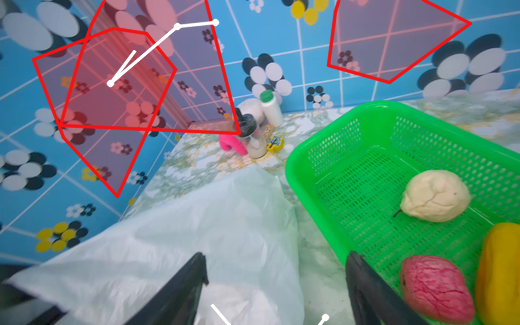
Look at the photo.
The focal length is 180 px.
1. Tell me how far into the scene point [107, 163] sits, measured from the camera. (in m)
About 0.613 meters
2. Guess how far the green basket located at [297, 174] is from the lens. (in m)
About 0.379 meters
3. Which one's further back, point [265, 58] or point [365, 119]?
Point [265, 58]
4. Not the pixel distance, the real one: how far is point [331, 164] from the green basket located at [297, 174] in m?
About 0.102 meters
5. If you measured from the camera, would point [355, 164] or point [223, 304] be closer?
Point [223, 304]
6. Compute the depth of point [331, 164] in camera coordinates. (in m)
About 0.428 meters
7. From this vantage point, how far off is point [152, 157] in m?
About 0.747 meters
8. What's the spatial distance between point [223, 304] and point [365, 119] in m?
About 0.397 meters
